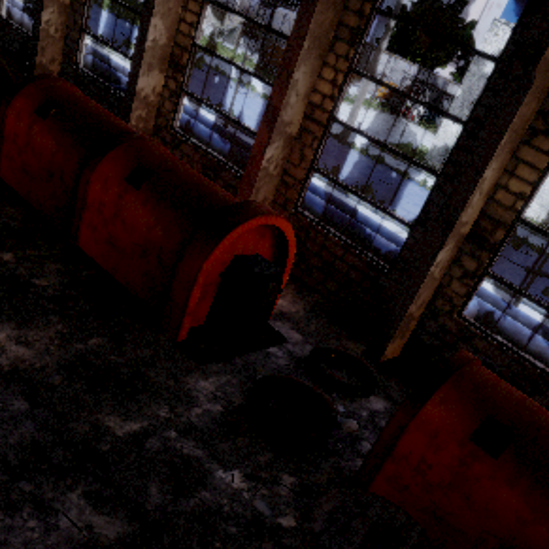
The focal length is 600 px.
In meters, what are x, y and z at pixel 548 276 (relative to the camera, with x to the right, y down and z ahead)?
(10.86, 0.32, 24.77)

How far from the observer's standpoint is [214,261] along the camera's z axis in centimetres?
962

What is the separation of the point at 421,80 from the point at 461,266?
46.6 meters

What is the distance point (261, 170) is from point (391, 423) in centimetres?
759

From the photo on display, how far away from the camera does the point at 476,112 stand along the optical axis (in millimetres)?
11593

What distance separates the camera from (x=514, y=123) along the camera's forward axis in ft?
34.5

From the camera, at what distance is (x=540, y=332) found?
15.0 m

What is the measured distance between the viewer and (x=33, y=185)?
12.5m

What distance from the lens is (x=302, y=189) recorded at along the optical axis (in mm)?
14113

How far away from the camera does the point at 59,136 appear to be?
11987mm

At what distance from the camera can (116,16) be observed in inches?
1808

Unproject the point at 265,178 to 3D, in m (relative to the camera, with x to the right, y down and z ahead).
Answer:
(-0.22, -1.97, 14.05)

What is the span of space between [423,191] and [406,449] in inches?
995

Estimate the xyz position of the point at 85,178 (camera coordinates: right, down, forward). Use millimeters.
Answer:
(-3415, -1617, 11344)

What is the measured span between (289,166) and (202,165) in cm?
276

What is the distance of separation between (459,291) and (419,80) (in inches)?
1974

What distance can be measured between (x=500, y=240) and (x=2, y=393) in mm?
8786

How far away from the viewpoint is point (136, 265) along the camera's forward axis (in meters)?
10.7
